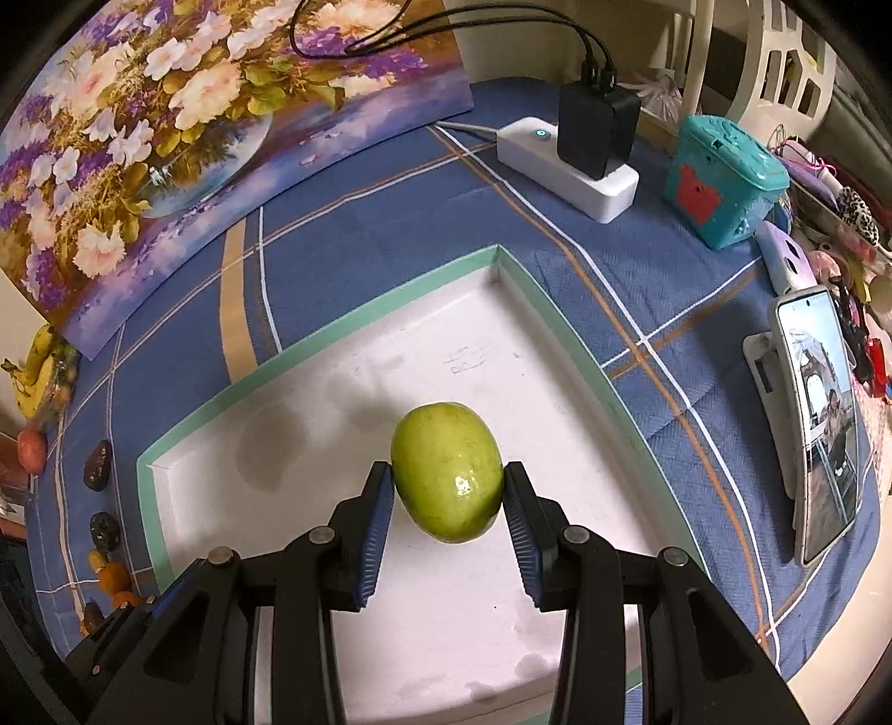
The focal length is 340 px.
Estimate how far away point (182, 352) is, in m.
0.230
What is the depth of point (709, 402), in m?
0.155
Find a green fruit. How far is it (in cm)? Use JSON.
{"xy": [444, 452], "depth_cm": 10.4}
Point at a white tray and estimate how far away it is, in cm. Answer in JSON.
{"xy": [450, 640], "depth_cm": 13.7}
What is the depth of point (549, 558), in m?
0.069
